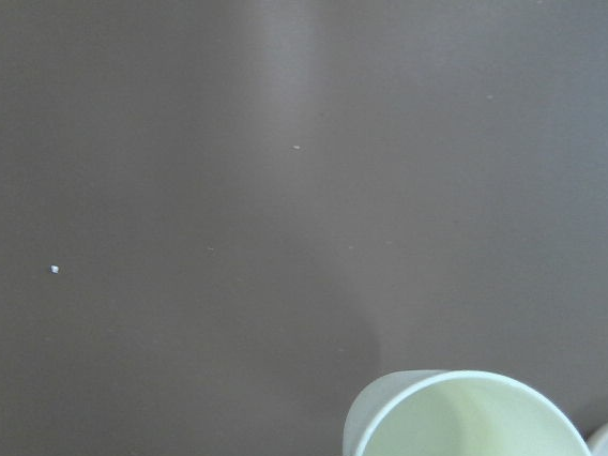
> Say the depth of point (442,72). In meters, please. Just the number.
0.276
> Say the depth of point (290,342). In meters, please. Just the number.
0.255
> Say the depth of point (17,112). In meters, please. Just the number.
0.257
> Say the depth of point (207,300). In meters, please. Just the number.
0.255
